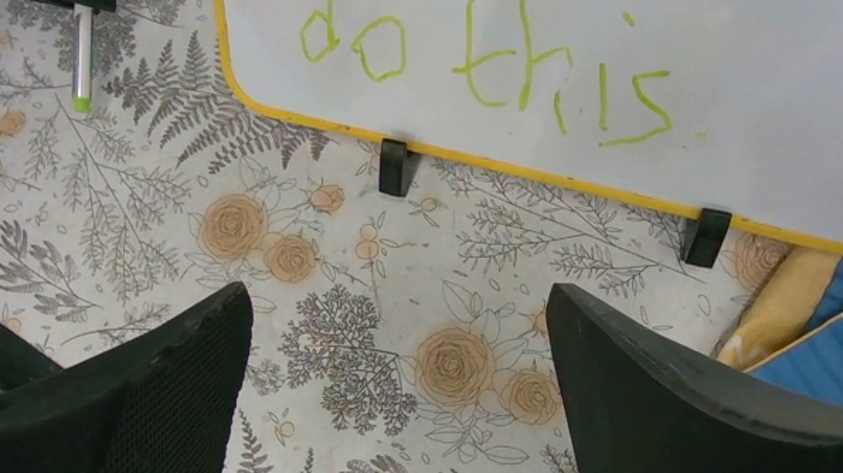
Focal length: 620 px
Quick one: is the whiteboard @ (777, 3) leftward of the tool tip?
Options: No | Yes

No

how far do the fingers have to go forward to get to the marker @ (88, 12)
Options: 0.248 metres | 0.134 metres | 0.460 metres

0.248 metres

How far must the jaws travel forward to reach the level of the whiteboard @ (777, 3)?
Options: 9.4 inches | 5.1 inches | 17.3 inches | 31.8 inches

5.1 inches

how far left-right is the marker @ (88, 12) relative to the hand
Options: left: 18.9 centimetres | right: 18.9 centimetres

left: 18.9 centimetres

